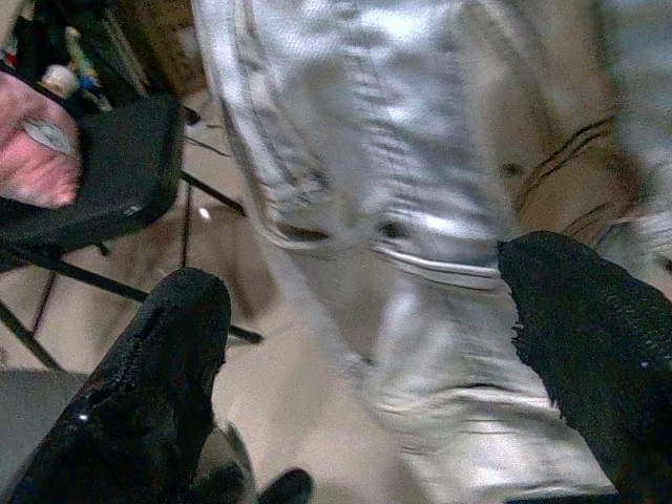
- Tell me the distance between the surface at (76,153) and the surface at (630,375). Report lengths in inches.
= 36.8
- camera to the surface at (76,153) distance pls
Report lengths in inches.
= 31.3
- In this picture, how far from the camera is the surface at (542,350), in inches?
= 3.5
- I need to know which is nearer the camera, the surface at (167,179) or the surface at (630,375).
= surface at (630,375)
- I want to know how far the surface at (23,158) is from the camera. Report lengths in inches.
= 29.2
